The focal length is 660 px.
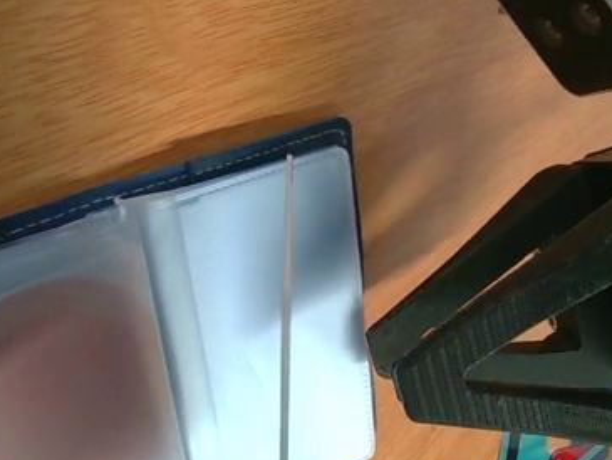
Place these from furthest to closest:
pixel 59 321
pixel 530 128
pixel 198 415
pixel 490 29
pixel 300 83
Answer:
1. pixel 530 128
2. pixel 490 29
3. pixel 300 83
4. pixel 198 415
5. pixel 59 321

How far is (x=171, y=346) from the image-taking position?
13.9 cm

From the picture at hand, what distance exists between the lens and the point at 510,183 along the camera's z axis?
274mm

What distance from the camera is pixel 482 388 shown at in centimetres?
15.3

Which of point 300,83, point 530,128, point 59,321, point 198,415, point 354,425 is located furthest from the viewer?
point 530,128

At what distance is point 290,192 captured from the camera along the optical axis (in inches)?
6.47

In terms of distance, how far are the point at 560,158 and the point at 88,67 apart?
9.50 inches

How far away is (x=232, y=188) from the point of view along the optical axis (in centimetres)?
14.9

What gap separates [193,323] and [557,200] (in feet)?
0.345

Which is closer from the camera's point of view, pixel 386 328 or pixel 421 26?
pixel 386 328

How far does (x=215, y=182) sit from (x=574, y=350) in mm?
110

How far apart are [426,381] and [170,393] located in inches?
2.32

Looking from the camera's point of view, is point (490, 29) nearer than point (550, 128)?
Yes

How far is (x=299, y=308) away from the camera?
0.172 meters

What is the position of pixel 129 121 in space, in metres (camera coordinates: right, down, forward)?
(-0.037, -0.022, 0.137)

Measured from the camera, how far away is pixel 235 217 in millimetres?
150

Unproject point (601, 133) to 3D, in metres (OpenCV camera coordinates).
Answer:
(0.150, -0.048, 0.344)

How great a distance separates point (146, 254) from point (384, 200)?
0.096m

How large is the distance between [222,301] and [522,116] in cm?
17.5

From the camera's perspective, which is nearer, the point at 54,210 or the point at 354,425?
the point at 54,210

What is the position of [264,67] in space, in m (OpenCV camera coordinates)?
(-0.010, -0.039, 0.164)

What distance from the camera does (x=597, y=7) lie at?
0.517 feet

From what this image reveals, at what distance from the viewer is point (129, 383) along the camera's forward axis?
0.432 feet
